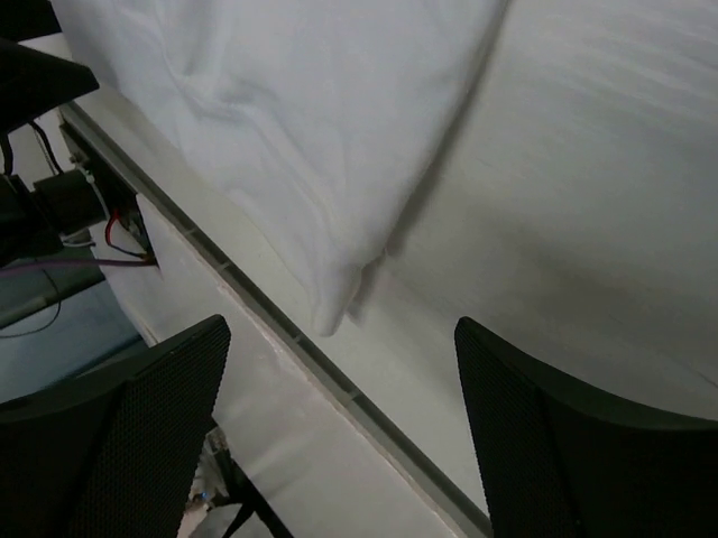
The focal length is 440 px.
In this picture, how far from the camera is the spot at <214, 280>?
Approximately 36.0 centimetres.
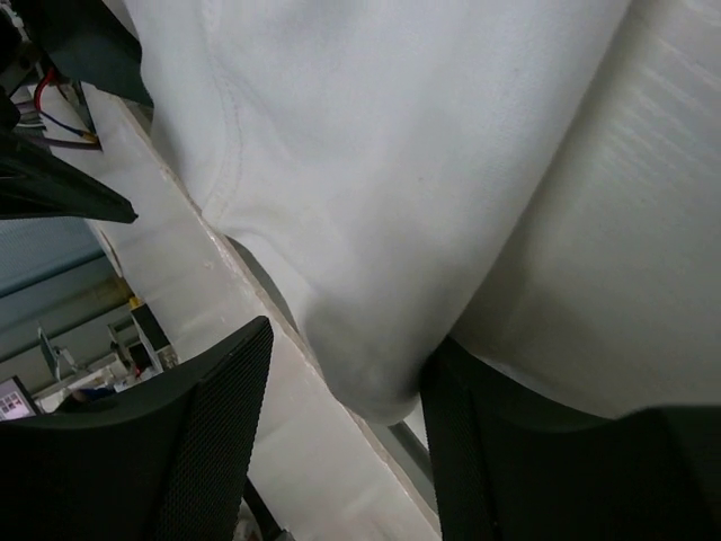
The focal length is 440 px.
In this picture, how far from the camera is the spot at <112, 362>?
Approximately 273.6 centimetres.
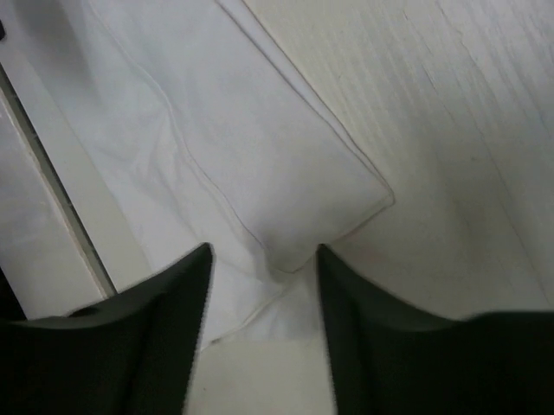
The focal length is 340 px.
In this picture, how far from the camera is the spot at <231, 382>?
Approximately 28.5 centimetres.
